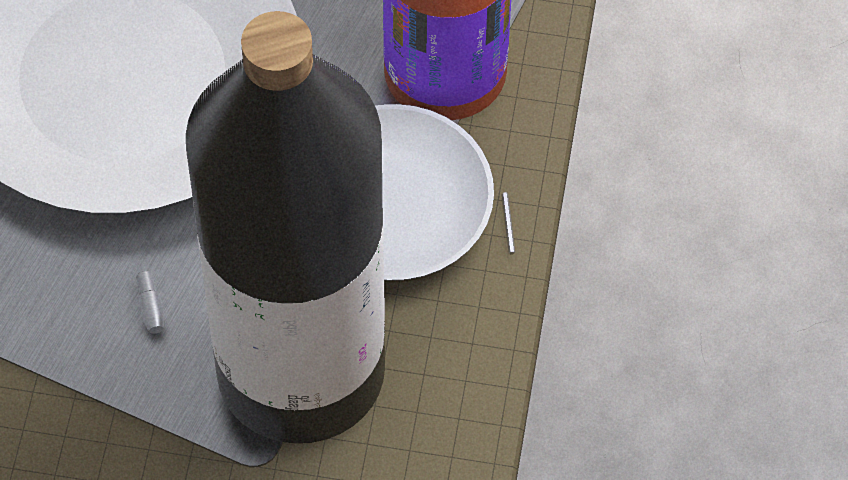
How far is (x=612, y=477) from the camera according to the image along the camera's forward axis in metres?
2.17

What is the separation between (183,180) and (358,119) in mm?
274

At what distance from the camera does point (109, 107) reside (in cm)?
151.7

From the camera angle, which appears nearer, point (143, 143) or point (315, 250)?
point (315, 250)

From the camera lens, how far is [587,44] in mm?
1549

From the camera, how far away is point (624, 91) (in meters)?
2.34

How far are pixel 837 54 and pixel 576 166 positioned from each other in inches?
9.89

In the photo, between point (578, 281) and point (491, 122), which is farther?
point (578, 281)

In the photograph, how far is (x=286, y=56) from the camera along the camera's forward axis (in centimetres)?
117.0

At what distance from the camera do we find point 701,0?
2385 mm

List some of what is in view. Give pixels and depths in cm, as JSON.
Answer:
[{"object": "bottle", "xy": [290, 235], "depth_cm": 123.2}]

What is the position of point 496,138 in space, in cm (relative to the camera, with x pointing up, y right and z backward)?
(5.6, 4.0, -151.6)

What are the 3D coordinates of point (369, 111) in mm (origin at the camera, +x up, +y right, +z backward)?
(57, -24, -1239)

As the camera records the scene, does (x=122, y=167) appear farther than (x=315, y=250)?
Yes

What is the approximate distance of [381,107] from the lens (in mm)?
1499

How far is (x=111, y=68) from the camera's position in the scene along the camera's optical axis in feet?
5.02

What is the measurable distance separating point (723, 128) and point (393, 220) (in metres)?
0.88

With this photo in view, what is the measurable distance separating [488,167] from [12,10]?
284 millimetres
